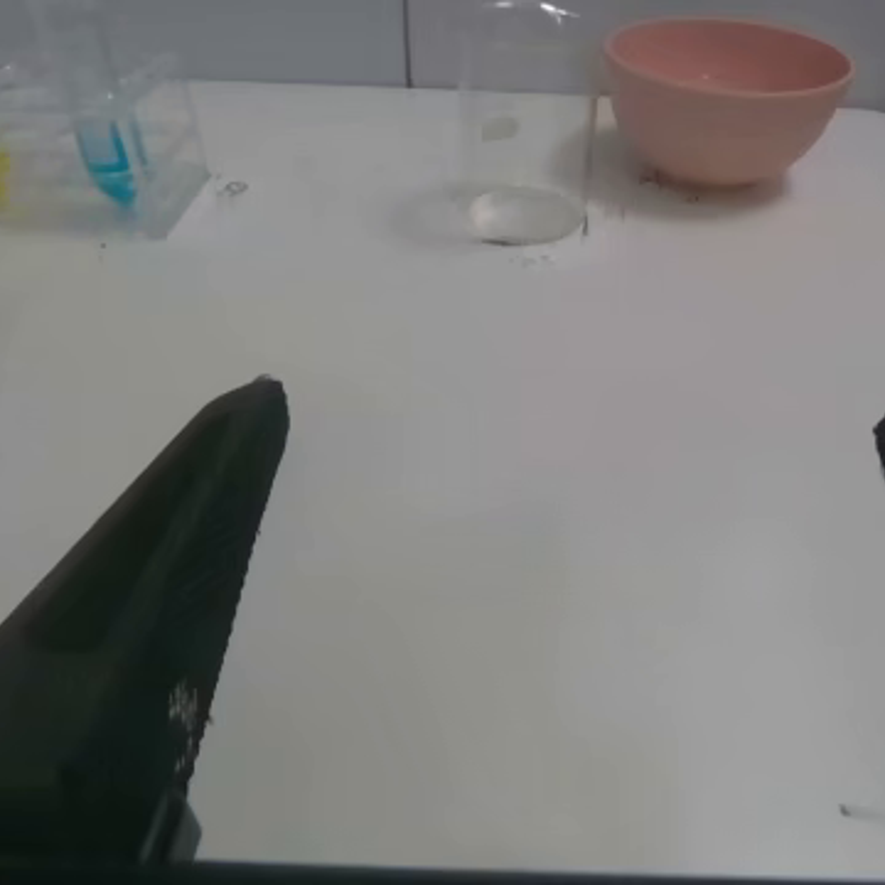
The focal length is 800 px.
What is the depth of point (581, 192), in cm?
47.8
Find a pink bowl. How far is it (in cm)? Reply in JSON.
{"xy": [721, 133], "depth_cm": 44.5}
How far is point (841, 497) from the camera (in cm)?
30.8
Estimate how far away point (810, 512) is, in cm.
30.2
